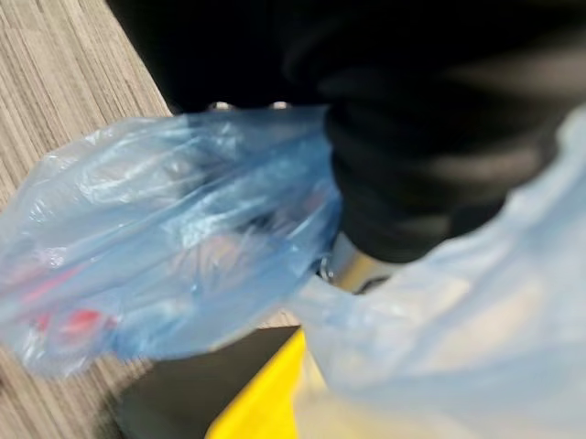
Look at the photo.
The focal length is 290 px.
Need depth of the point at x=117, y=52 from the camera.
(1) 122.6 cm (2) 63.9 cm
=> (2) 63.9 cm
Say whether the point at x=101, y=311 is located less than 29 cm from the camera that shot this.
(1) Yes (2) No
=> (1) Yes
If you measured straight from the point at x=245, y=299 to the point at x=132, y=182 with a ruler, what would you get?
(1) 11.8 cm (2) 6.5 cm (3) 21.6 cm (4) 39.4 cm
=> (2) 6.5 cm
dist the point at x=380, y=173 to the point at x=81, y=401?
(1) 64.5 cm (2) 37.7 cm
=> (1) 64.5 cm
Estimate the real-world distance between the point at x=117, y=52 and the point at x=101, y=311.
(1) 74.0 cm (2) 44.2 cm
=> (1) 74.0 cm
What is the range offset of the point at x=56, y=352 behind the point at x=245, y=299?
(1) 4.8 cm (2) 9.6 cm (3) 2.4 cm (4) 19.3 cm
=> (3) 2.4 cm
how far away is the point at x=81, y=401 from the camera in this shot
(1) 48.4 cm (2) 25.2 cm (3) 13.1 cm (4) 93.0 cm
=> (1) 48.4 cm
